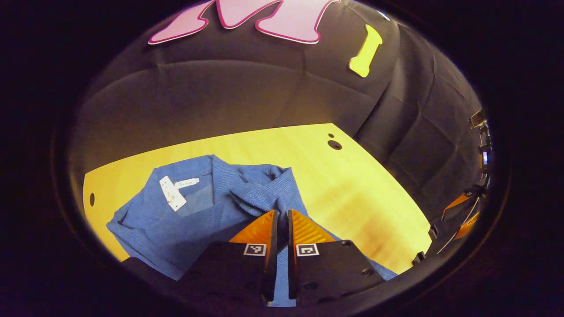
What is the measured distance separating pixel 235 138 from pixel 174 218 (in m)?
0.255

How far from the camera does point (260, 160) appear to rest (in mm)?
312

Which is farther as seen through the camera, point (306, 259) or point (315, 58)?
point (315, 58)

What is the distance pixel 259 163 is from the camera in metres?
0.303

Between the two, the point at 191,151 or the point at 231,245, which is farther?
the point at 191,151

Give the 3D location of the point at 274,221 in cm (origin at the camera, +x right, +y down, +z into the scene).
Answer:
(-0.7, 5.9, 11.5)

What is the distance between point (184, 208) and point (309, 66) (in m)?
0.405

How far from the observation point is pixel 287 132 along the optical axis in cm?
41.5

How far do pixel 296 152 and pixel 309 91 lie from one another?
0.194m

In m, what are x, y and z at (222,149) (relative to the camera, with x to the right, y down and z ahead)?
(-0.132, -0.034, 0.294)

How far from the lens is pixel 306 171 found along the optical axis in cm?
32.6

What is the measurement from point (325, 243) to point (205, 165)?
0.766 ft

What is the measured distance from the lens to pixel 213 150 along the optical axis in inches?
11.26

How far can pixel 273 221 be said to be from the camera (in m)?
0.114

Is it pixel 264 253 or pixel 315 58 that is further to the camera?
pixel 315 58

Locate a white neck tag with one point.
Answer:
(172, 193)

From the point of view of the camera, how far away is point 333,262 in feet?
0.176

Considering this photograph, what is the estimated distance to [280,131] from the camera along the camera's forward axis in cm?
40.9
